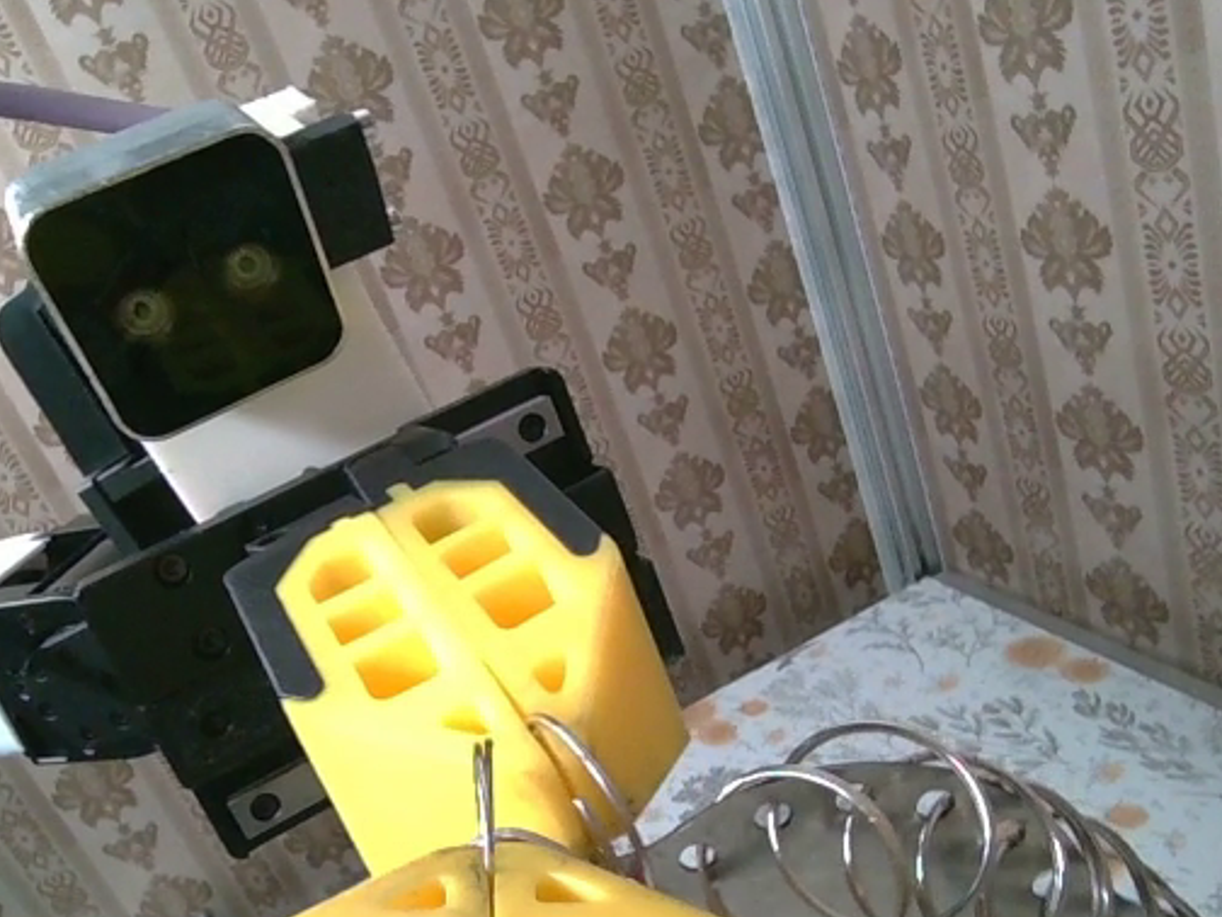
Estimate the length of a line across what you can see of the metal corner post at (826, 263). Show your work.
True size: about 5.2 cm
Edge pixels: (801, 271), (864, 253)
Size in the image = sqrt((864 - 801)^2 + (271 - 253)^2) = 66 px
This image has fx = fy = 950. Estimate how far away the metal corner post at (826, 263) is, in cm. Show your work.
Depth = focal length * true size / size in the image = 950 * 5.2 / 66 = 74.8 cm
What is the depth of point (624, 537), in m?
0.191
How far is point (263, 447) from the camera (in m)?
0.175
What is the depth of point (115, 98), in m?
0.650
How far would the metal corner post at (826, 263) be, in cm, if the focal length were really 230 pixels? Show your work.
Depth = focal length * true size / size in the image = 230 * 5.2 / 66 = 18.1 cm
